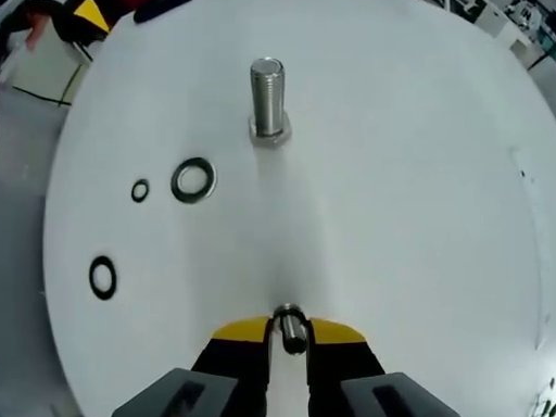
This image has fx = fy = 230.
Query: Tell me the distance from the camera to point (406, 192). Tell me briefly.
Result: Close to 0.162 m.
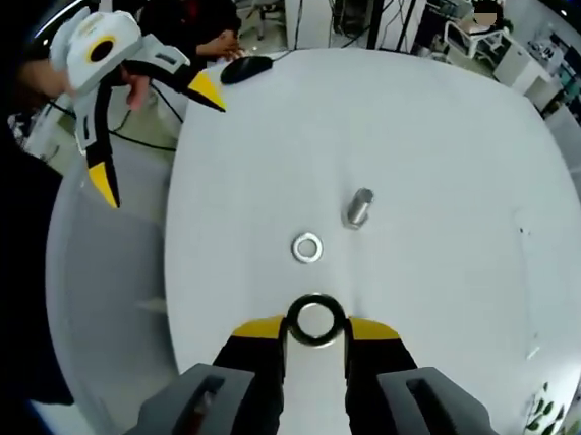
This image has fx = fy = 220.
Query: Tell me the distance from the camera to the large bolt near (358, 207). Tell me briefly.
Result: Close to 0.208 m.
